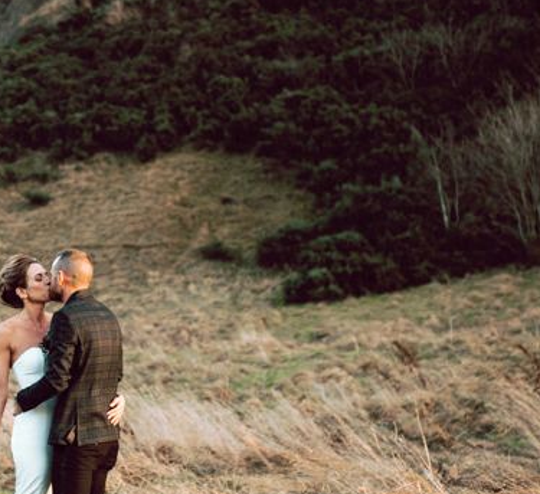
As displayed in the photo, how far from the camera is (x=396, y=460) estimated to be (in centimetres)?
779

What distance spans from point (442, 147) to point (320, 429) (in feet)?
62.5

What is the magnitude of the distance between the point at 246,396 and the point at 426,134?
18800 millimetres

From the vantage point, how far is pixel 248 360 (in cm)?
1669

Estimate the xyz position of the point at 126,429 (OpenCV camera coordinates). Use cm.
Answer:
(-203, 258, 1121)

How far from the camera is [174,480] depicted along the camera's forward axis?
891 centimetres

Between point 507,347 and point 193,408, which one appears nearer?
point 193,408

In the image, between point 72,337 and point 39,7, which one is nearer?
point 72,337

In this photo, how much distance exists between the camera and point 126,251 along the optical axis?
2952cm

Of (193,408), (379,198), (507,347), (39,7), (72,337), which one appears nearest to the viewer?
(72,337)

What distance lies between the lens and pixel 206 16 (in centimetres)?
4233

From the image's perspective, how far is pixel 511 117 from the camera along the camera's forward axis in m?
24.5

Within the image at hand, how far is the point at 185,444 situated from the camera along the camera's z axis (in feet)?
33.0

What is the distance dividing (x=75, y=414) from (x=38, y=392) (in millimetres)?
244

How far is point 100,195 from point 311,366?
64.7 ft

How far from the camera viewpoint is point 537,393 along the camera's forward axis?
1063 cm

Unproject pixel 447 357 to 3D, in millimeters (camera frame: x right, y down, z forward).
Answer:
(3153, 1988, 14661)

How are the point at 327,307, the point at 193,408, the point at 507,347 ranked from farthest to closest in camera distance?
the point at 327,307
the point at 507,347
the point at 193,408

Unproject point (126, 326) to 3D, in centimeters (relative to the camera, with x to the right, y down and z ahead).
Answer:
(-400, 220, 2211)

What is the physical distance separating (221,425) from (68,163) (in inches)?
1057

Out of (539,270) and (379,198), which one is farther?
(379,198)

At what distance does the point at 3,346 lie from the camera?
4.90 m

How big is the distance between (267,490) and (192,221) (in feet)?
76.5
